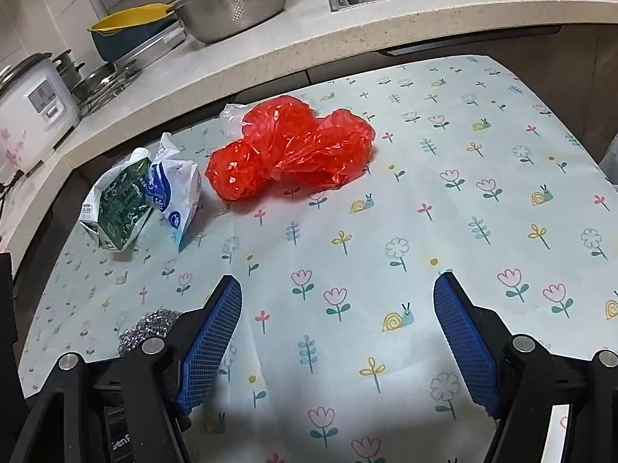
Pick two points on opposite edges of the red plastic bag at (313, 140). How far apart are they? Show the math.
Actual span ≈ 14.0 cm
Edge pixels: (212, 154), (374, 133)
Span in the image = √((374 − 212)² + (154 − 133)²) = 163 px
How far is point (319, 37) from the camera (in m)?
0.377
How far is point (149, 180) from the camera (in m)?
0.274
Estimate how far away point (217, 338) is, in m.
0.091
